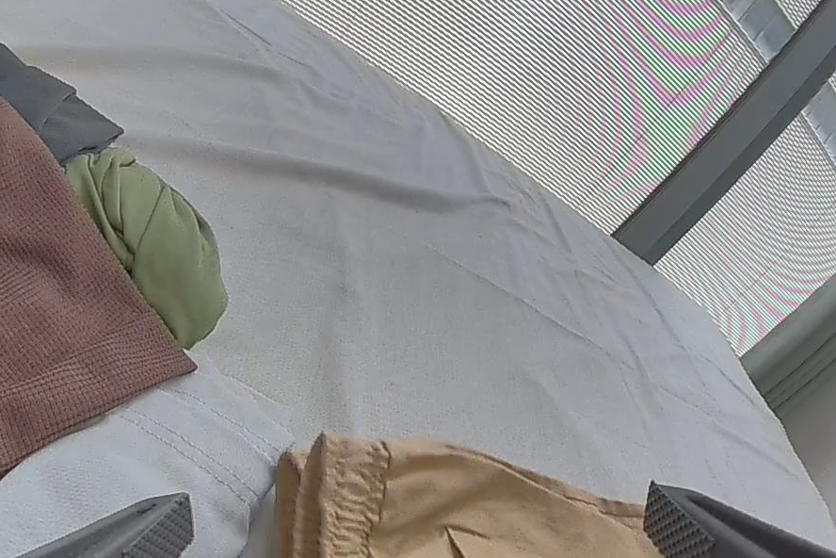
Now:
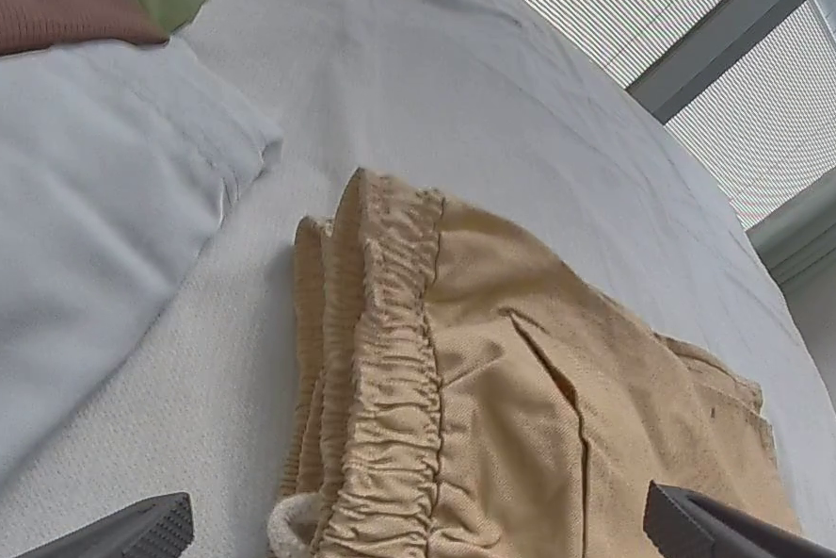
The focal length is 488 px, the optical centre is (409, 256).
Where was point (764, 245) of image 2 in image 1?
[767, 363]
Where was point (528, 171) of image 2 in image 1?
[512, 391]
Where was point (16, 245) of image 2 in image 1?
out of view
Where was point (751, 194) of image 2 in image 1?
[745, 319]
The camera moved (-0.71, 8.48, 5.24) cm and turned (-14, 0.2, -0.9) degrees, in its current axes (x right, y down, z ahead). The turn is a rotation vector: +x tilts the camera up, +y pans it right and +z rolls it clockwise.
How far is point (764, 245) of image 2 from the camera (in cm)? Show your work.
Match in image 1: (767, 363)
Lens distortion: too large to triangulate
Estimated depth ~ 153.4 cm
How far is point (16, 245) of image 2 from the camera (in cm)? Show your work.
Match in image 1: out of view, so can't triangulate
Estimated depth ~ 10.0 cm
